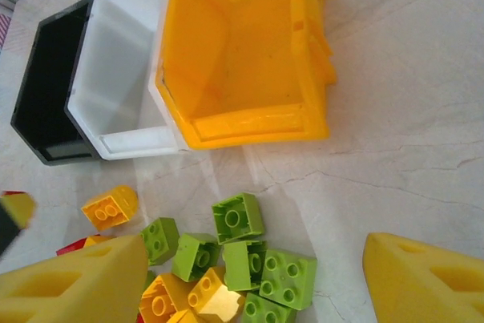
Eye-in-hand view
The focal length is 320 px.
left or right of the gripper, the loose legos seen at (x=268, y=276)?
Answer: right
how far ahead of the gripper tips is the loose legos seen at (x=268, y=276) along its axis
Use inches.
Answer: 3.2 in
